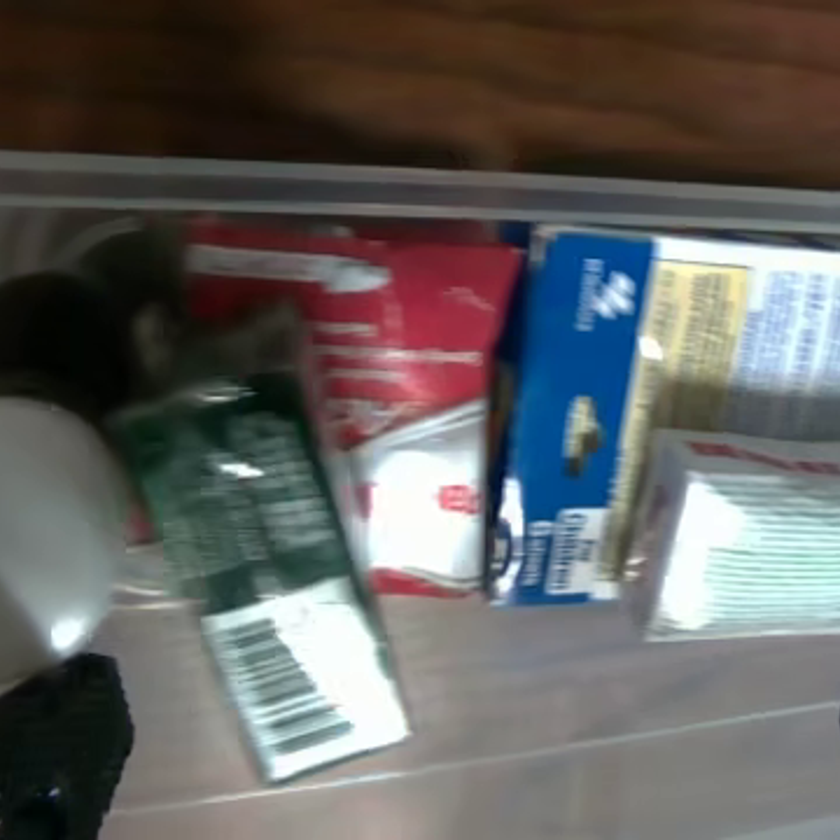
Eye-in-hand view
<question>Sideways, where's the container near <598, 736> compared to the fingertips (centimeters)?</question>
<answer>right by 4.7 centimeters</answer>
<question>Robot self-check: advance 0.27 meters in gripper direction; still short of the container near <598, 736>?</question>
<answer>no</answer>
